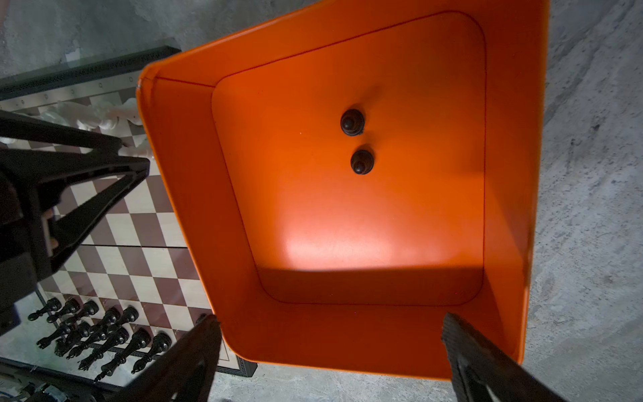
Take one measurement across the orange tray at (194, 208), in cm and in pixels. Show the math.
Actual span: about 18.2 cm
Edges: (167, 190), (538, 190)
Span in the image = 538 - 167 = 371 px
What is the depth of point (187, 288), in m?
0.218
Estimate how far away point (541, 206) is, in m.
0.143
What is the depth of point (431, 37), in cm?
12.8
